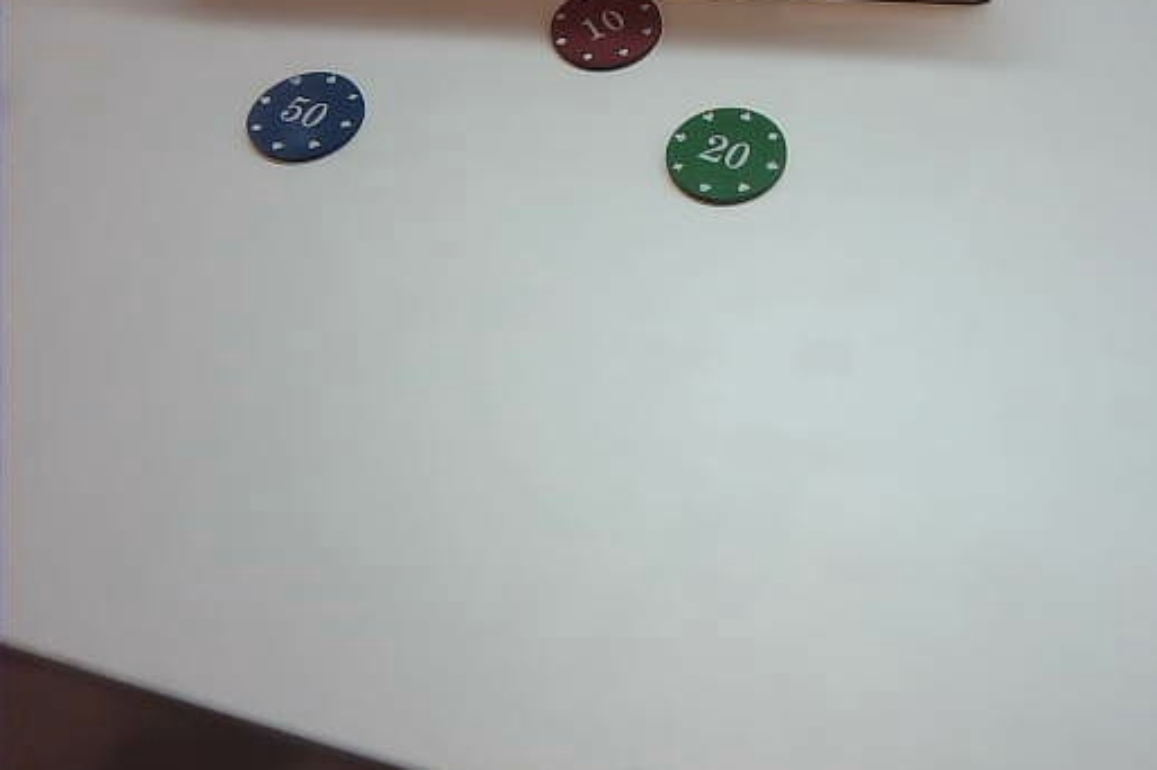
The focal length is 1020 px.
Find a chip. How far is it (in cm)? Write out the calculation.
Location: (305, 115)
Opposite edges: (248, 117), (363, 117)
Apparent span = 363 - 248 = 115 px
True span: about 3.9 cm
Depth = focal length * true span / apparent span = 1020 * 3.9 / 115 = 34.6 cm
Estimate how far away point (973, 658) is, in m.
0.246
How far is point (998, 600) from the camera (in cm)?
25.3
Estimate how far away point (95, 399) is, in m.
0.295
